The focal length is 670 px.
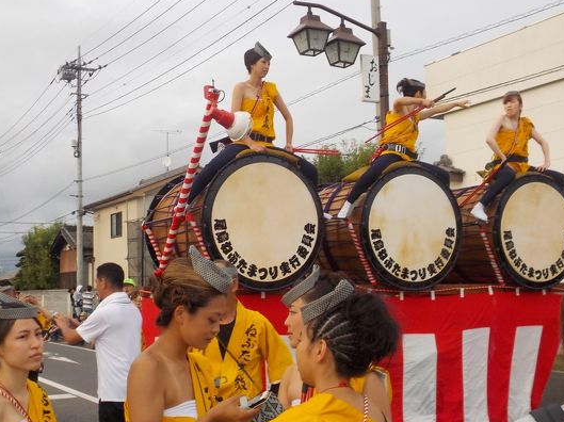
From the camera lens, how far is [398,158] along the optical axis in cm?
639

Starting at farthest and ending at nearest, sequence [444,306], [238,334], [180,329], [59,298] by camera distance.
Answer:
[59,298], [444,306], [238,334], [180,329]

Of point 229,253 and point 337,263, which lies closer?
point 229,253

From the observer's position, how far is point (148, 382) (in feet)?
7.56

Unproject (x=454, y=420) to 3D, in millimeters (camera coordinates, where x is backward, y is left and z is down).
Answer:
(-6264, -1603, 1946)

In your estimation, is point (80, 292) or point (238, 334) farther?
point (80, 292)

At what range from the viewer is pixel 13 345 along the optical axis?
9.31 ft

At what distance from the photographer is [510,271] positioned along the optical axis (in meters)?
6.70

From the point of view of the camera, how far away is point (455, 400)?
6.29 metres

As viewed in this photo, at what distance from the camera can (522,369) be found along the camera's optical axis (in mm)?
6838

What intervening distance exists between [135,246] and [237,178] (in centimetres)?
2412

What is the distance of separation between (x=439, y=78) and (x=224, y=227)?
1695 cm

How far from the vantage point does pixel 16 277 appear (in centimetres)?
4487

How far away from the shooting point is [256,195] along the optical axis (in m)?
5.32

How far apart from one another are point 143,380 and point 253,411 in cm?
43

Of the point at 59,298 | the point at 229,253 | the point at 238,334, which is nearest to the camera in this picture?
the point at 238,334

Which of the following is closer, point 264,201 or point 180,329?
point 180,329

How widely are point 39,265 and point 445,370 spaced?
38.4 m

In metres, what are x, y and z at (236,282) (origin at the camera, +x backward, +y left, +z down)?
(-4.07, 0.28, 0.44)

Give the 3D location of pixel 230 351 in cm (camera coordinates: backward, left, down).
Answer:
(-395, 30, 83)

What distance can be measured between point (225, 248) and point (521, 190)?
341 cm

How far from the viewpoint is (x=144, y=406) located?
2.27 metres

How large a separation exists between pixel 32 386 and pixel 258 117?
3.29 meters
